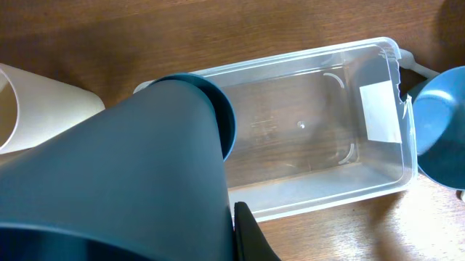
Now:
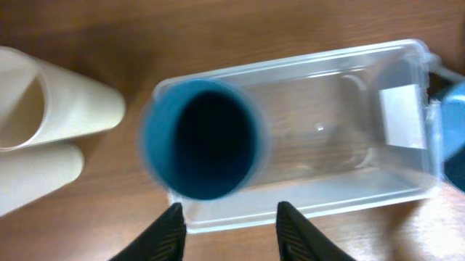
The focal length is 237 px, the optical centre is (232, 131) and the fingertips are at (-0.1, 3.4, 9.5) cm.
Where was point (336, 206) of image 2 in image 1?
[320, 202]
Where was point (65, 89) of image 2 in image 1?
[33, 94]
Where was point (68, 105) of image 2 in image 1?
[37, 110]
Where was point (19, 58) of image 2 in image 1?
out of view
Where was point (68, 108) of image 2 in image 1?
[38, 113]
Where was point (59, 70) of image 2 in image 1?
[28, 75]
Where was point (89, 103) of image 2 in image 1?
[61, 108]
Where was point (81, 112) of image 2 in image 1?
[53, 117]
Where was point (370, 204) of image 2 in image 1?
[352, 198]
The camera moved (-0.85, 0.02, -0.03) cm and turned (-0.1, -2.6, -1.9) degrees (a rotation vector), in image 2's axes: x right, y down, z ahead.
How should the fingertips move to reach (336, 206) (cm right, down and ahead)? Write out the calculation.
Same point in image 1: (320, 202)
Lens distortion: small
Without the rotation = (320, 202) rotated by (0.1, 2.6, 1.9) degrees = (330, 206)
Parallax in x = 330 - 336 = -6 px, too small to triangulate
Depth: about 28.0 cm
Right of the camera: about 12.4 cm
Down from the camera: about 9.0 cm
Offset = (right, down, depth) - fingertips = (12.4, 9.0, 28.0) - (-0.1, 3.4, 9.5) = (12.5, 5.6, 18.5) cm
If I closed now, would that point be between the fingertips? no
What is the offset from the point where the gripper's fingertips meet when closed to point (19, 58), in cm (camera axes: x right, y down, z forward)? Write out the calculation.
Same point in image 1: out of view, so can't triangulate
Depth: about 21.8 cm
Right of the camera: about -19.9 cm
Down from the camera: about -6.8 cm
Offset = (right, down, depth) - fingertips = (-19.9, -6.8, 21.8) - (-0.1, 3.4, 9.5) = (-19.8, -10.2, 12.3) cm
If I closed now, would that point be between the fingertips? no
